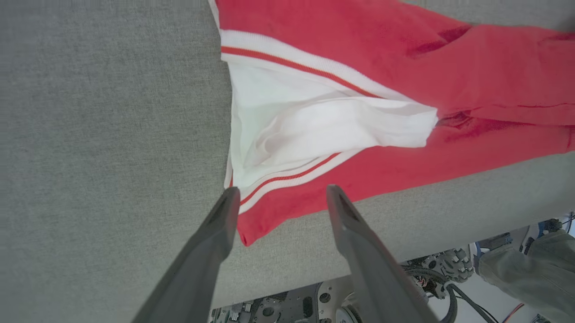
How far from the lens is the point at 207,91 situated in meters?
0.163

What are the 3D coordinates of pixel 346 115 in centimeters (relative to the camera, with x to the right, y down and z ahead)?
(4.6, -3.1, 16.7)

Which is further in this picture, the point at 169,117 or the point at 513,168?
the point at 513,168

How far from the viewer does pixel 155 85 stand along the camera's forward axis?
0.511ft

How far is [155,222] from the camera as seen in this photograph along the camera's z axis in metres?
0.176

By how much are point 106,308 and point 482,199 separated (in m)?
0.419

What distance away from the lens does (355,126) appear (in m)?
0.172

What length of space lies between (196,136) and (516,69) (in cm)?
30.9

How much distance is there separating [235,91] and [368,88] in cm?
10.1

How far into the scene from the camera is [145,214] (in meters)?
0.173

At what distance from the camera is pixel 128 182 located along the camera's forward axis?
6.45 inches

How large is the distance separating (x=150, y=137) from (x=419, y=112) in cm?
21.2

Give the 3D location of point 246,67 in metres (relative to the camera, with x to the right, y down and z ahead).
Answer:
(-0.027, -0.061, 0.152)

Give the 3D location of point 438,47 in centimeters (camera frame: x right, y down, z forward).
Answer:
(12.9, -9.1, 18.0)

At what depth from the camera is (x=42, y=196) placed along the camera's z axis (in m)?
0.154

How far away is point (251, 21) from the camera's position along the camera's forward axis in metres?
0.145

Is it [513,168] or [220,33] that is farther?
[513,168]

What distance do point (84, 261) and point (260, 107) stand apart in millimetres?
192

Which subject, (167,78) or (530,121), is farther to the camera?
(530,121)

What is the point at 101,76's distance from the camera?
5.83 inches

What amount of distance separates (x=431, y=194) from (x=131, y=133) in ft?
0.947
